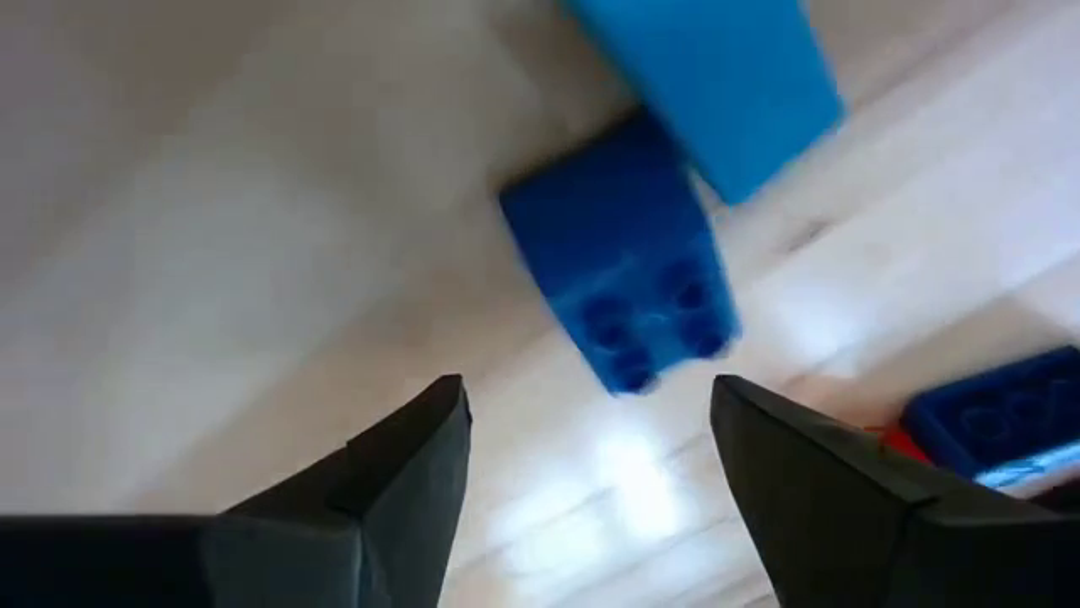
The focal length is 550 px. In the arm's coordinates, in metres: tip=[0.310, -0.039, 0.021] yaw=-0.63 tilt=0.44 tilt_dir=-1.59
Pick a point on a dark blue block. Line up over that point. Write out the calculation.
Dark blue block: pixel (633, 277)
Where the gripper would land: (594, 383)
Gap right in the picture ≈ 0.007 m
Gap up in the picture ≈ 0.025 m
Picture right, in the arm's axes = (cos(yaw), sin(yaw)) = (cos(-0.63), sin(-0.63)) = (0.808, -0.589)
Picture up, in the arm's axes = (-sin(yaw), cos(yaw)) = (0.589, 0.808)
Move = gap right × picture right + gap up × picture up = 0.007 × (0.808, -0.589) + 0.025 × (0.589, 0.808) = (0.020, 0.016) m
New position = tip + move = (0.310, -0.039) + (0.020, 0.016) = (0.330, -0.023) m
Distance to move = √(0.020² + 0.016²) = 0.026 m
Lined up before the move (within 0.02 m)? 0.026 ≥ 0.02, so no
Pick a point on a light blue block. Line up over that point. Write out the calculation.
Light blue block: pixel (709, 76)
Where the gripper would land: (594, 383)
Gap right in the picture ≈ 0.016 m
Gap up in the picture ≈ 0.058 m
Picture right, in the arm's axes = (cos(yaw), sin(yaw)) = (cos(-0.63), sin(-0.63)) = (0.808, -0.589)
Picture up, in the arm's axes = (-sin(yaw), cos(yaw)) = (0.589, 0.808)
Move = gap right × picture right + gap up × picture up = 0.016 × (0.808, -0.589) + 0.058 × (0.589, 0.808) = (0.047, 0.037) m
New position = tip + move = (0.310, -0.039) + (0.047, 0.037) = (0.357, -0.002) m
Distance to move = √(0.047² + 0.037²) = 0.060 m
Lined up before the move (within 0.02 m)? 0.060 ≥ 0.02, so no
